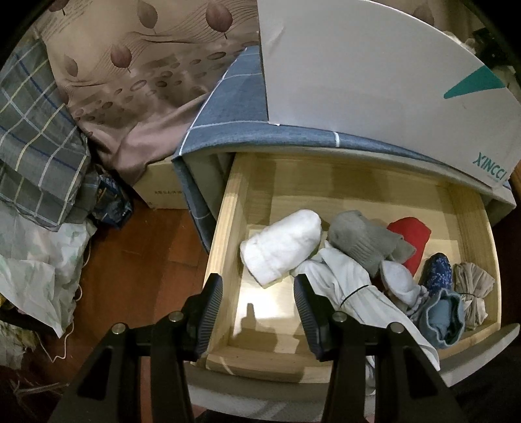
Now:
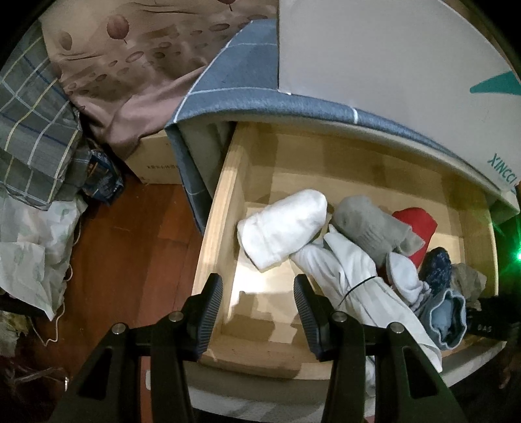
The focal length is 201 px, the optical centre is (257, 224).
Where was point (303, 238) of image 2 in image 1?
[301, 255]
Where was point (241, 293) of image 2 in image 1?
[248, 306]
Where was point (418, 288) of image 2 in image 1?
[412, 291]
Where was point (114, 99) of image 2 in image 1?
[120, 126]
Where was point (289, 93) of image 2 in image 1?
[277, 124]
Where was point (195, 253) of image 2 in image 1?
[203, 273]
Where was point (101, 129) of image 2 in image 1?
[108, 156]
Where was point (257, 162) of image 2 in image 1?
[257, 187]
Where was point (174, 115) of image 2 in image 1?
[179, 148]
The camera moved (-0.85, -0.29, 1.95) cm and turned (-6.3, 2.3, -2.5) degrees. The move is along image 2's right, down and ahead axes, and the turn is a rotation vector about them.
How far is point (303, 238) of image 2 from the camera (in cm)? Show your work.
In image 1: (301, 255)
Lens distortion: small
With the camera's turn undone = (301, 255) rotated by (6.3, -2.3, 2.5) degrees = (291, 234)
Parallax in x = 291 - 303 = -12 px
Pixels from centre = 291 - 257 = 34 px
Depth = (focal length × move right - pixels from centre × move ahead) / parallax = (201 × (-0.85) - 34 × 1.95) / (-12) = (-170.85 - 66.3) / (-12) = -237.15 / (-12) = 19.8 cm
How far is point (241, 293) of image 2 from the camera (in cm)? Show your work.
In image 1: (248, 306)
Lens distortion: too large to triangulate
Depth ≈ 20.8 cm
